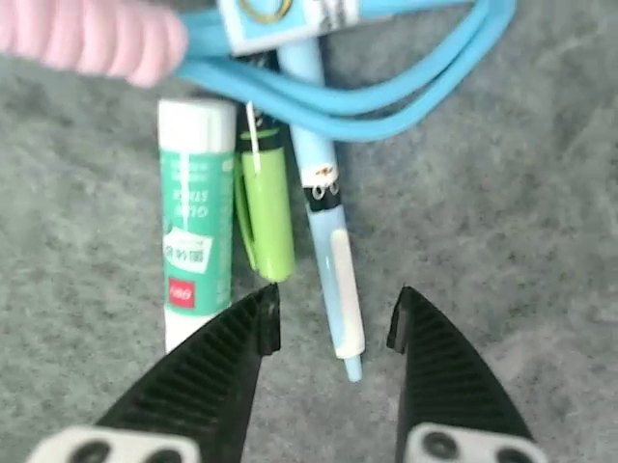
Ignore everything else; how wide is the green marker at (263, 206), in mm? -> ~16 millimetres
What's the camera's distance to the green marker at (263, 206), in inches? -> ~5.1 inches
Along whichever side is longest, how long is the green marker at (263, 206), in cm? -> ~5.3 centimetres
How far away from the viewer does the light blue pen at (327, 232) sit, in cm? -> ~13.3 centimetres
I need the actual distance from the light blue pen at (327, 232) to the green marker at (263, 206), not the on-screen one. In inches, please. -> ~0.8 inches
